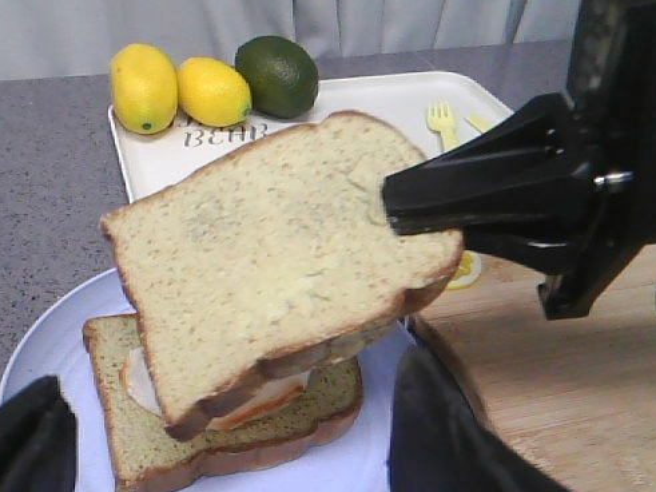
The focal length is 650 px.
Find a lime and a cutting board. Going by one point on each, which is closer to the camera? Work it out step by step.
Lime: pixel (279, 70), depth ~ 58.8 cm
Cutting board: pixel (576, 391), depth ~ 36.2 cm
Depths: 36.2 < 58.8
Closer to the camera: cutting board
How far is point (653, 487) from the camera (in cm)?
31.7
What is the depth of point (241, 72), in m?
0.605
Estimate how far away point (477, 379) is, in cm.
36.5
